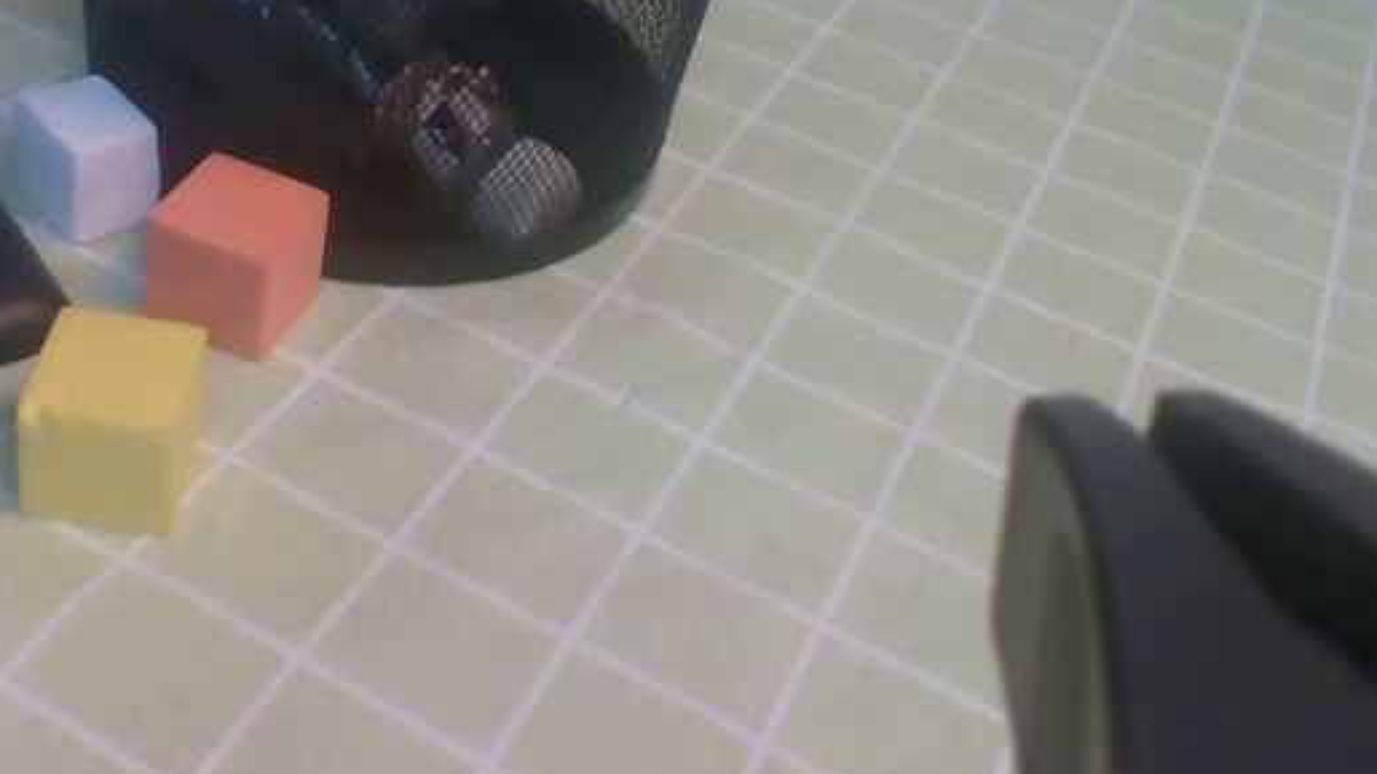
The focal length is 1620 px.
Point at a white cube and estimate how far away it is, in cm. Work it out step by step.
Position in the image: (84, 137)
Opposite edges: (69, 80), (105, 234)
Size in pixels = √((105 - 69)² + (234 - 80)²) = 158 px
Real size ≈ 4.6 cm
Depth = focal length · real size / size in pixels = 1620 · 4.6 / 158 = 47.2 cm
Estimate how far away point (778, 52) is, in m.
0.623
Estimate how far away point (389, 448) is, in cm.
42.5
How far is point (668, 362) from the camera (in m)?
0.469
